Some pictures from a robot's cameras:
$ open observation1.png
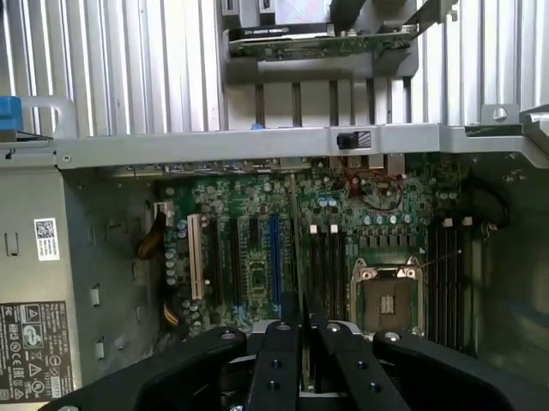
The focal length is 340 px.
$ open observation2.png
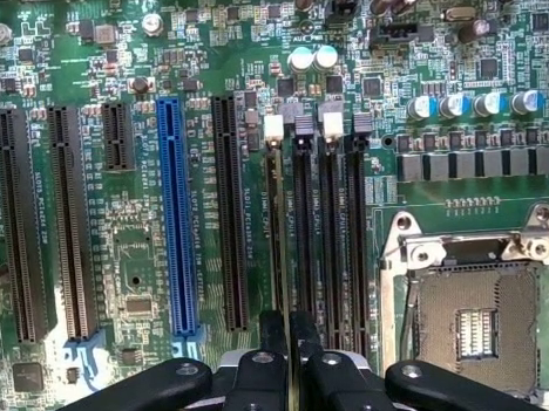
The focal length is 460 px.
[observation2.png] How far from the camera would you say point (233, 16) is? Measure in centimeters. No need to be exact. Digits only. 18
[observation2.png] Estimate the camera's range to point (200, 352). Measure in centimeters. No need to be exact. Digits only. 19
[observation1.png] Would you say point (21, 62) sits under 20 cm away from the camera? no
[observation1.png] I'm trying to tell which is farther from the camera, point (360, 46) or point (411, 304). point (411, 304)
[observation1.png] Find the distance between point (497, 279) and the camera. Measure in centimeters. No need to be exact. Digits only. 32
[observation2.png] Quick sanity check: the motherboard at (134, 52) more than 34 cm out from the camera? no
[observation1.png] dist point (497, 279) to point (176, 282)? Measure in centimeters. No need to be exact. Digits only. 32
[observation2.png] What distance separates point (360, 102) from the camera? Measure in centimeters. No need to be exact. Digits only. 18
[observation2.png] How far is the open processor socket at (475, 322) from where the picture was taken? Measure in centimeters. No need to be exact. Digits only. 19
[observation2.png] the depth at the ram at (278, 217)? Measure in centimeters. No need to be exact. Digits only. 18
